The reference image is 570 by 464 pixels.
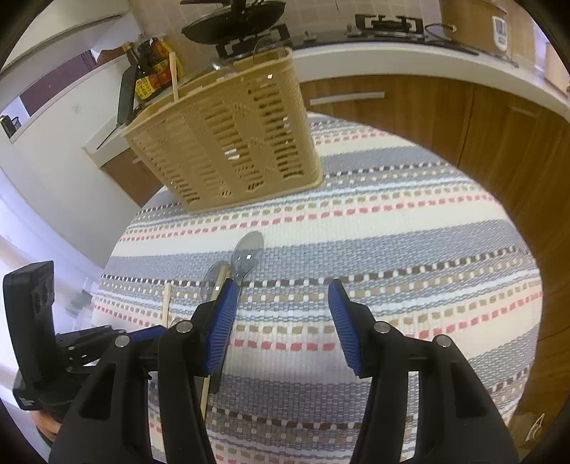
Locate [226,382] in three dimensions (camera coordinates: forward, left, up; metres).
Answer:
(0.156, 0.050, -0.131)

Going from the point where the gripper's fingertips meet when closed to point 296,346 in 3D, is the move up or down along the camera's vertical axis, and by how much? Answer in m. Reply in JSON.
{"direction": "down", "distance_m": 0.055}

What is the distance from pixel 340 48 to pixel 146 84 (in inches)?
26.27

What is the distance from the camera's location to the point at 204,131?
17.4 centimetres

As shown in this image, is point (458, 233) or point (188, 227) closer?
point (458, 233)

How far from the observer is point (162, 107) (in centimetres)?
20.4

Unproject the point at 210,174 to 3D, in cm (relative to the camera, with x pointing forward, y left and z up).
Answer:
(22.0, 7.9, 6.2)

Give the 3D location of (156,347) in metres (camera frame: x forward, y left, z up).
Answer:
(0.064, 0.048, -0.043)

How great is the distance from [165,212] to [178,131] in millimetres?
174

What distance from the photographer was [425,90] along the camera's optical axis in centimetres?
29.0

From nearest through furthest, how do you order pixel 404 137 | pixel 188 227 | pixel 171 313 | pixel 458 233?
pixel 458 233
pixel 171 313
pixel 188 227
pixel 404 137

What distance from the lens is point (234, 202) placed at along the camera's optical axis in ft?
0.85

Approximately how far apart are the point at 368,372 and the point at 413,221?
16.8 centimetres

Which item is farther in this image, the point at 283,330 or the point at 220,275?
the point at 220,275

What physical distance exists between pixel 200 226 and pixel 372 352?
0.805 feet

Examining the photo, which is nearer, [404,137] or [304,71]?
[304,71]

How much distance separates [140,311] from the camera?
0.22m

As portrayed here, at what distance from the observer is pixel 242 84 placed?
14.0 centimetres

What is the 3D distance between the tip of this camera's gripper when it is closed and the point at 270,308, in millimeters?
63

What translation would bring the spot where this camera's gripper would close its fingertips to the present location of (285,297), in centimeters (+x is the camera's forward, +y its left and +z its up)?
(5.7, 0.0, -2.0)

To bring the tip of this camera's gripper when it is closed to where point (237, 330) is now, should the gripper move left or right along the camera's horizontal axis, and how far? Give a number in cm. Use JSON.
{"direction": "left", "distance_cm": 4.3}

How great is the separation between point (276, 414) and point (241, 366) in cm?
5.2

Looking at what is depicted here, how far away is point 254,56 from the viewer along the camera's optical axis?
0.17 meters

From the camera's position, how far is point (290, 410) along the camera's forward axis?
130 millimetres

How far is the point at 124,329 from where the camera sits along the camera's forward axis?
20.3cm

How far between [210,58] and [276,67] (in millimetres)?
894

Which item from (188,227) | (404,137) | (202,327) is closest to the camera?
(202,327)
